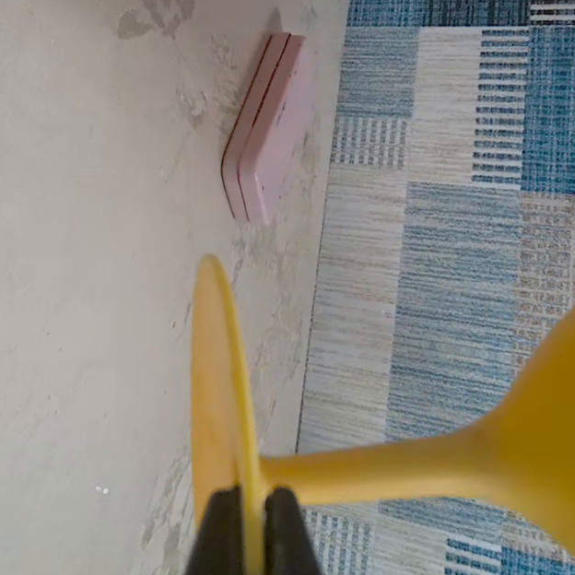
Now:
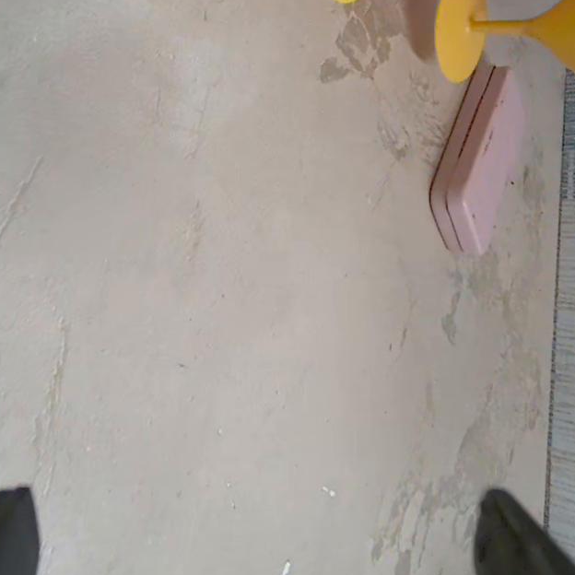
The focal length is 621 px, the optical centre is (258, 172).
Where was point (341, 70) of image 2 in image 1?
[142, 25]
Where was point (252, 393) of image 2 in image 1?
[18, 406]
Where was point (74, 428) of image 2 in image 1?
out of view
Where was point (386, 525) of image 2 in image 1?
[158, 507]
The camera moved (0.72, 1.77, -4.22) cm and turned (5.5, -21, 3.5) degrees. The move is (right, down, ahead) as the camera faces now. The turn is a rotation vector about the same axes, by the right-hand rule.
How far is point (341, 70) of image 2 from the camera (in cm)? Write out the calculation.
In image 1: (142, 25)
Lens distortion: small, but non-square pixels can throw off triangulation
Depth ≈ 38.4 cm
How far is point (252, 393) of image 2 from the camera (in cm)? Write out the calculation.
In image 1: (18, 406)
Lens distortion: small, but non-square pixels can throw off triangulation
Depth ≈ 31.4 cm
